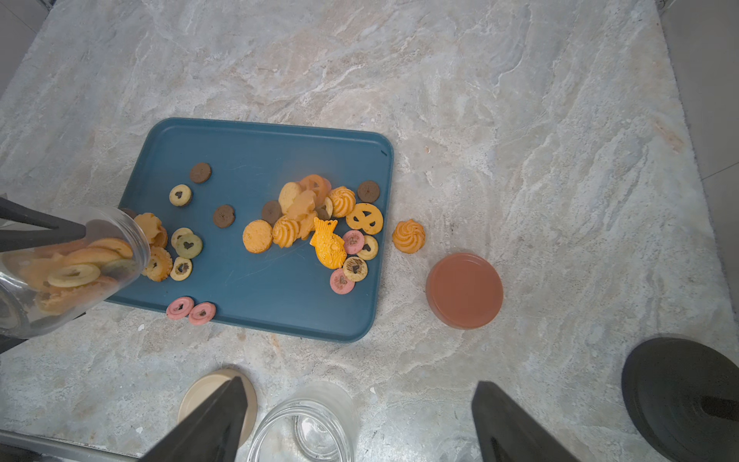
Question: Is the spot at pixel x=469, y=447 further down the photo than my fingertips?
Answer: Yes.

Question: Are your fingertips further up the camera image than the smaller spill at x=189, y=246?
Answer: No.

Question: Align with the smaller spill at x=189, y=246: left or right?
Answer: For the smaller spill at x=189, y=246, it's left.

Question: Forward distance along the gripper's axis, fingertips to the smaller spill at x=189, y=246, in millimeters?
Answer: Estimated 248 millimeters.

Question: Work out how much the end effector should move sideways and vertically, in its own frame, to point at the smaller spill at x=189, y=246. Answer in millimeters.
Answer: You'd move 230 millimeters to the left and 70 millimeters down.

